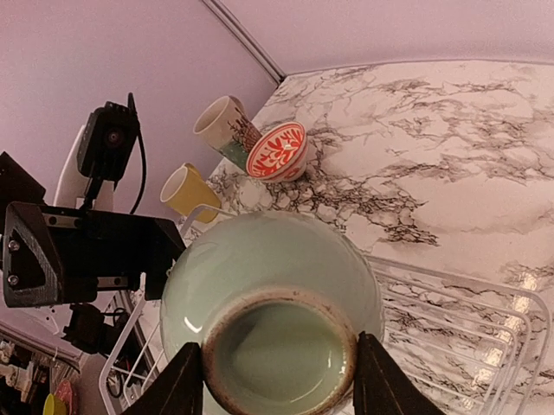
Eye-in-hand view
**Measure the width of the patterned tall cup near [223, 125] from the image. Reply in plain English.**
Probably around 81 mm.

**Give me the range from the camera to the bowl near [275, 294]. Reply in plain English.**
Roughly 91 mm from the viewpoint.

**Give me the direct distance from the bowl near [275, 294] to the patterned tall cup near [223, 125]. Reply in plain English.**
I'd say 445 mm.

